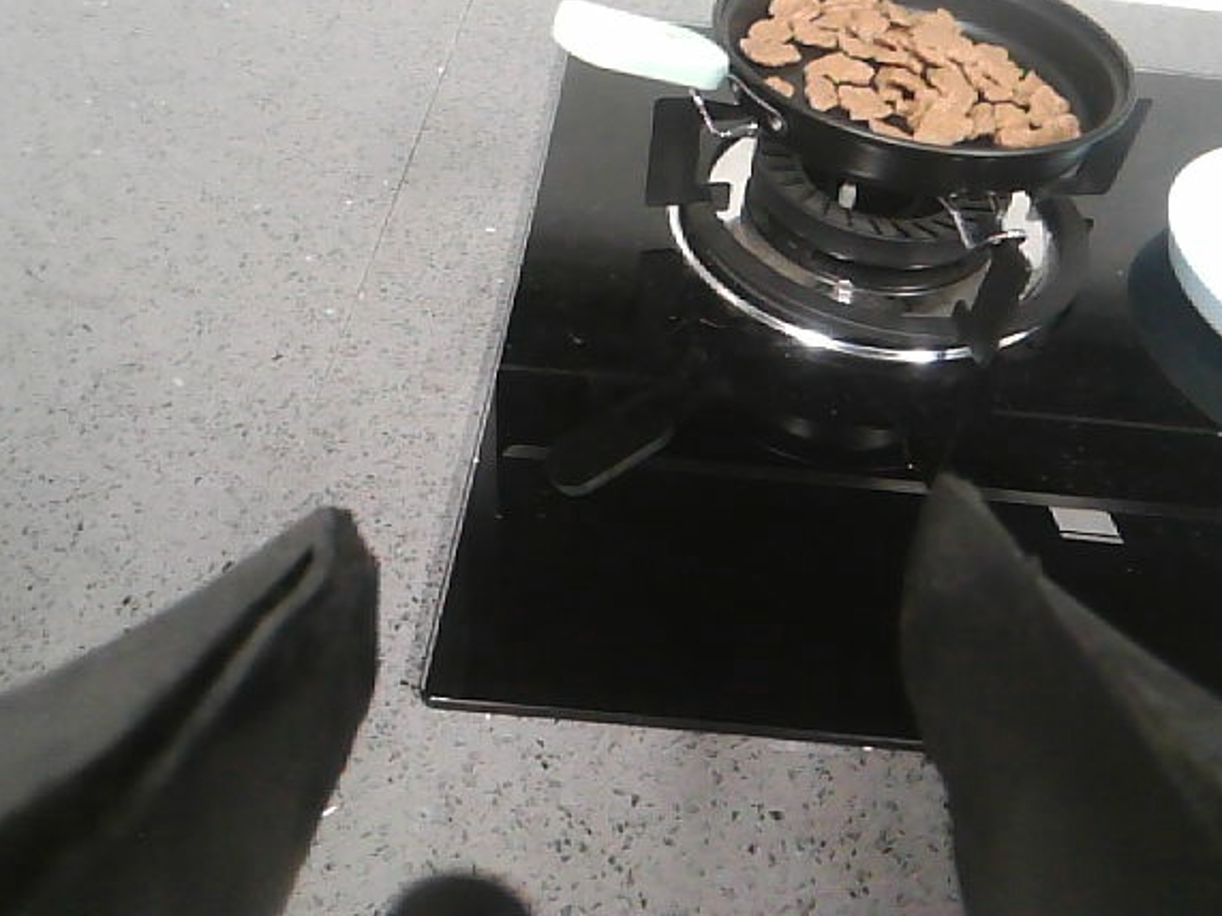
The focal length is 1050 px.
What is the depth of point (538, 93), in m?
0.537
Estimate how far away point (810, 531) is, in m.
0.349
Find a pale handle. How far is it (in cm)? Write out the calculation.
Position in the image: (630, 43)
Edges: (553, 23), (727, 69)
Span in the image = √((727 - 553)² + (69 - 23)²) = 180 px
Real span ≈ 6.2 cm
Depth = focal length · real span / span in the image = 1050 · 6.2 / 180 = 36.2 cm
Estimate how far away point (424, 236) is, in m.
0.446
